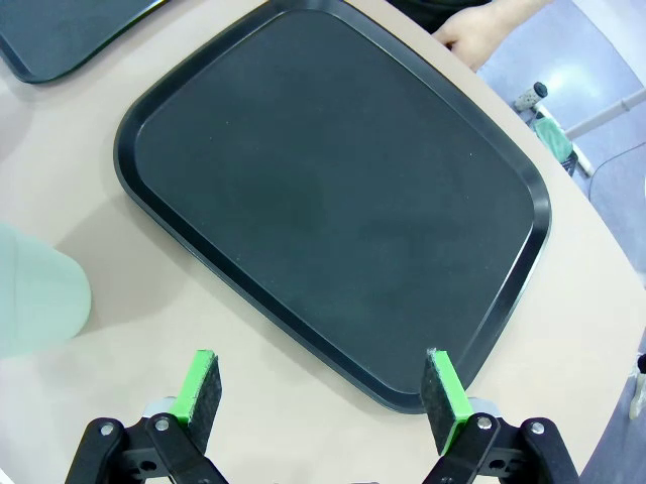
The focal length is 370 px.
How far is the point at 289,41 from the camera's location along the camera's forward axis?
0.952 feet

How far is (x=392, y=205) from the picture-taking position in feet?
0.94

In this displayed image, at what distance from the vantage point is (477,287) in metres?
0.29

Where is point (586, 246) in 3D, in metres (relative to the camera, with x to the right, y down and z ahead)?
(0.295, -0.004, 0.338)

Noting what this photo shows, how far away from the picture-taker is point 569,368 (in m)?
0.31

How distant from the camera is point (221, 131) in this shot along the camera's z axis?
265mm

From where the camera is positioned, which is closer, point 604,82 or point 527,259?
point 527,259

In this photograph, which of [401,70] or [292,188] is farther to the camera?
[401,70]

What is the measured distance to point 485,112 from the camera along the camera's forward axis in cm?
33.0

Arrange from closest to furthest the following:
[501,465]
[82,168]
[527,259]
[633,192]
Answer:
[501,465]
[82,168]
[527,259]
[633,192]

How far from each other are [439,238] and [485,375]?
0.419 feet

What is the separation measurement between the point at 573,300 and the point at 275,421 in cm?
31.7

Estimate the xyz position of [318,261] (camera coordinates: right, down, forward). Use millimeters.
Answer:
(-5, 9, 265)

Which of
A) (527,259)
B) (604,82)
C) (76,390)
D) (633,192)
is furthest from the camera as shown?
(604,82)

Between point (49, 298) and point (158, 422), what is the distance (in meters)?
0.14

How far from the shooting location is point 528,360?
29.6 cm

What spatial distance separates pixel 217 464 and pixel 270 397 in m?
0.07

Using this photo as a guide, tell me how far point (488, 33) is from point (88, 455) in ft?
1.66

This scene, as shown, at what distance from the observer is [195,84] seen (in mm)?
265

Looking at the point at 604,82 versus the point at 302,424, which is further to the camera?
the point at 604,82

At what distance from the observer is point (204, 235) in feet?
0.82

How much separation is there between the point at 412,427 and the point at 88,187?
0.32m

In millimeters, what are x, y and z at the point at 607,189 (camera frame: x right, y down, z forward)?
(1532, -331, 1544)
